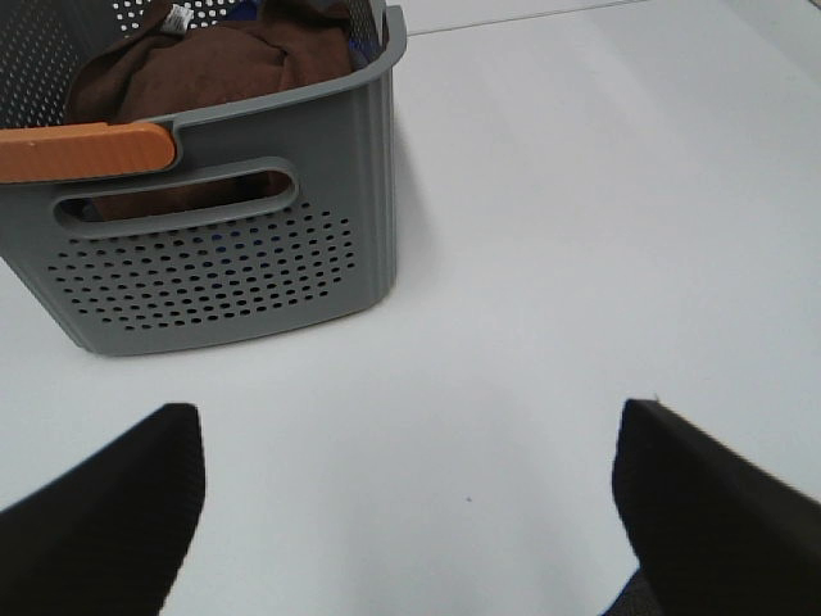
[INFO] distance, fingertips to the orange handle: 23 cm
